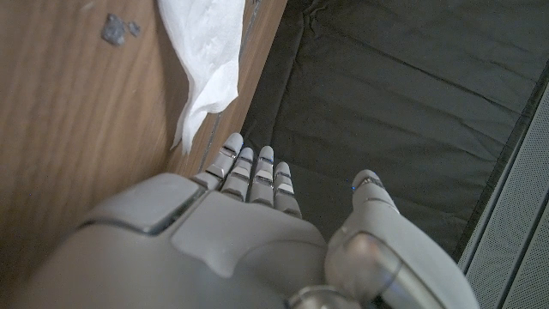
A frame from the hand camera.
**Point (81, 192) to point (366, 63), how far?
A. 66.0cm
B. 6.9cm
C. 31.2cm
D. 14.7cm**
A

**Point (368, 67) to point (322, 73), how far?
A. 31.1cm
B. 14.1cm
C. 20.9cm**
B

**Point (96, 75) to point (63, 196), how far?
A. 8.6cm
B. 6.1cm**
B

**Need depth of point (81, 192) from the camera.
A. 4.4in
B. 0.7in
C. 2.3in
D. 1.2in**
A

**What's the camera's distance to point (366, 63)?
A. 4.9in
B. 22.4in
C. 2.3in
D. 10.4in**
B

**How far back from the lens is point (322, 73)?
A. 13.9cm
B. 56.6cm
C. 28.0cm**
B

